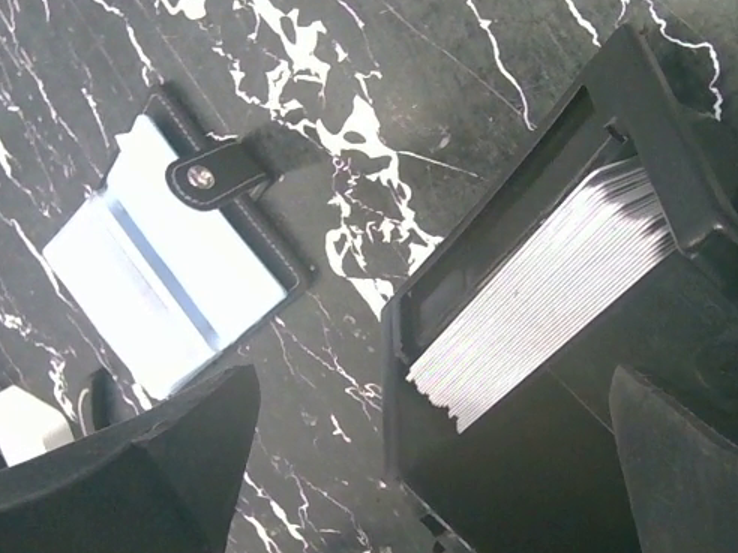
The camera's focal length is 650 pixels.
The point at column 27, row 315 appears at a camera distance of 17.9 inches.
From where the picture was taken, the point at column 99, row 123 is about 12.5 inches away.
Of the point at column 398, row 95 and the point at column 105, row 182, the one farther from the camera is the point at column 105, row 182.
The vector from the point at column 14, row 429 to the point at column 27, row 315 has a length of 4.4 inches.
